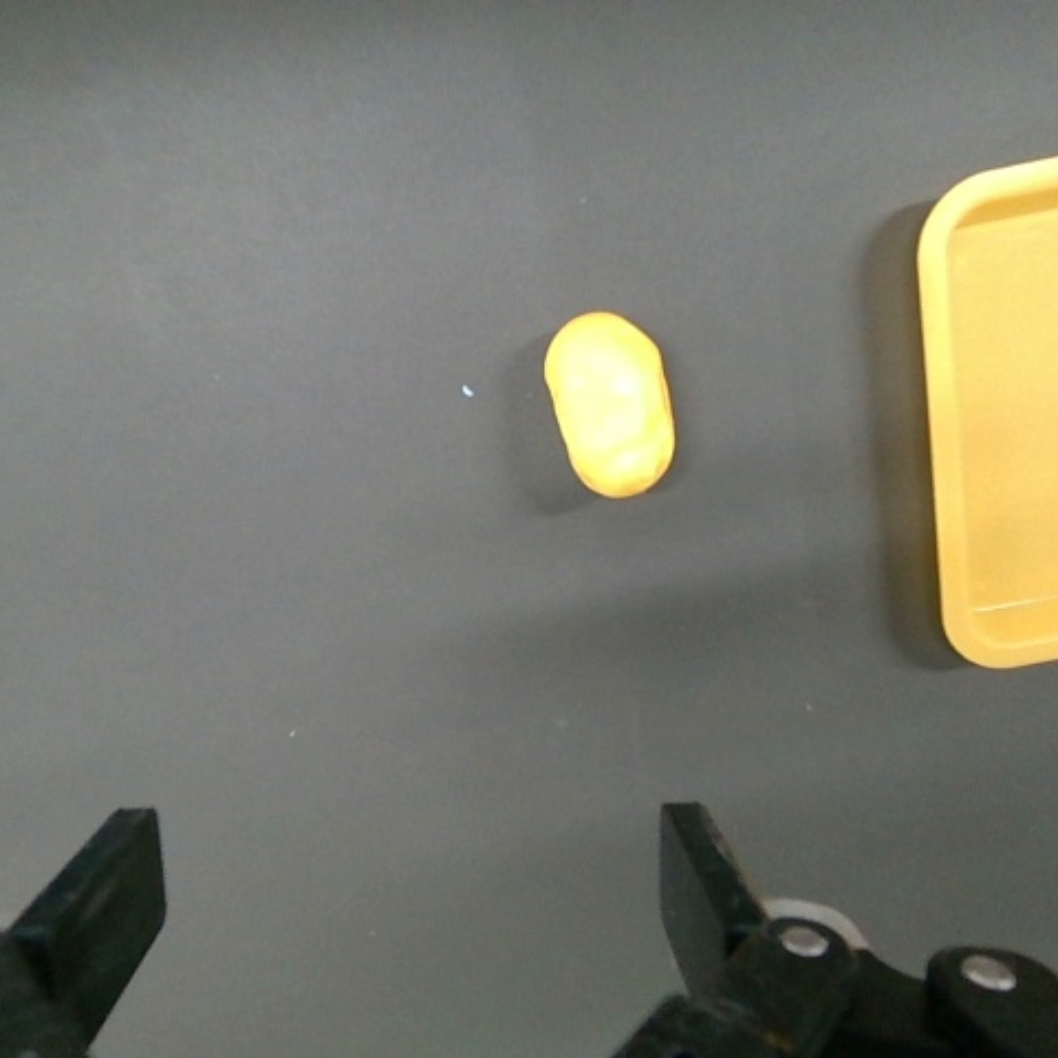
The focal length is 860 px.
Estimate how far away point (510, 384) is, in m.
0.460
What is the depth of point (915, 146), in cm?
43.4
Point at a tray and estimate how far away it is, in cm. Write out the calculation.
Pixel: (1041, 265)
Edge pixels: (1042, 162), (1042, 660)
Span in the image = 660 − 162 = 498 px
Real span ≈ 26.1 cm
Depth = focal length × real span / span in the image = 860 × 26.1 / 498 = 45.1 cm
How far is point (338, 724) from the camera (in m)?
0.503
